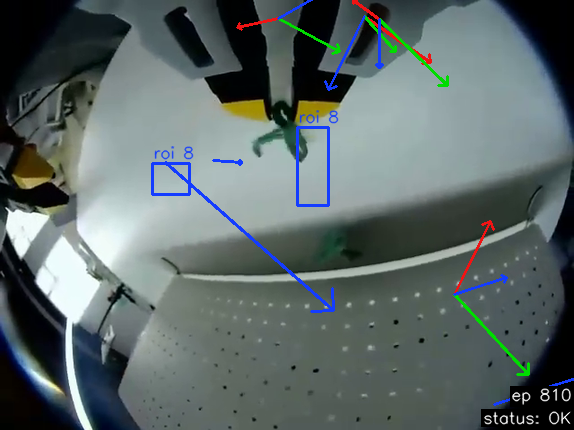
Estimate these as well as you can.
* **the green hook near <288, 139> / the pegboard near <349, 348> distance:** 19.8cm
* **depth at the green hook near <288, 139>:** 13.4cm
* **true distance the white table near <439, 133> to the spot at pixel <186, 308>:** 42.0cm
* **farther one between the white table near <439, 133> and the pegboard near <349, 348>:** the pegboard
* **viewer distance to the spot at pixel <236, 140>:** 14.8cm
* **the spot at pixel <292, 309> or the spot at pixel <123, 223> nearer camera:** the spot at pixel <292, 309>
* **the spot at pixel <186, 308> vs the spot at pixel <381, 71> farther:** the spot at pixel <186, 308>
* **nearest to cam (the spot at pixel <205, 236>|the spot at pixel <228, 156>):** the spot at pixel <228, 156>
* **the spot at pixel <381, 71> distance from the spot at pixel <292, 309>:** 25.0cm
